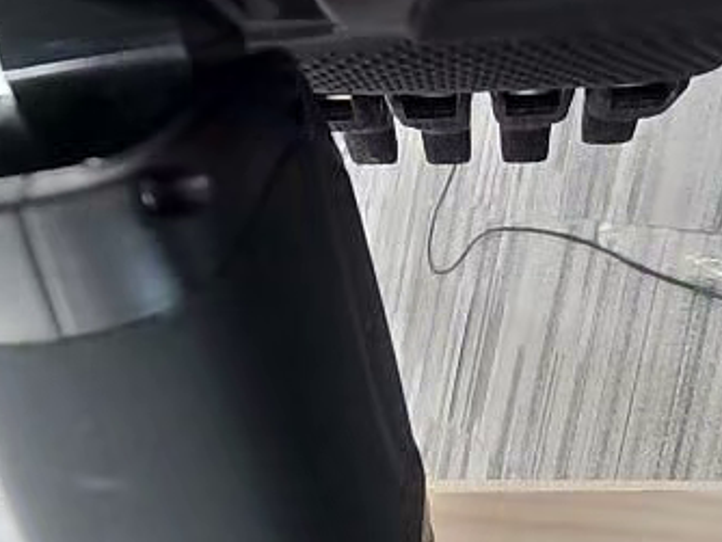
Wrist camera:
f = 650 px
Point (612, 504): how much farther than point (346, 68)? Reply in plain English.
Around 23 centimeters deeper.

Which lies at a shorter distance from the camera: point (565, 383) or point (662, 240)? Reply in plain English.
Going with point (662, 240).

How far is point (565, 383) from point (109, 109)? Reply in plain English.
Straight line: 111 centimeters.

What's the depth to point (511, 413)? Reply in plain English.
Roughly 121 centimeters from the viewpoint.

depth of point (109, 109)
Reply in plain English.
I'd say 5 centimeters.

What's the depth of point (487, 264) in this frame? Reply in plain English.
It's about 137 centimeters away.

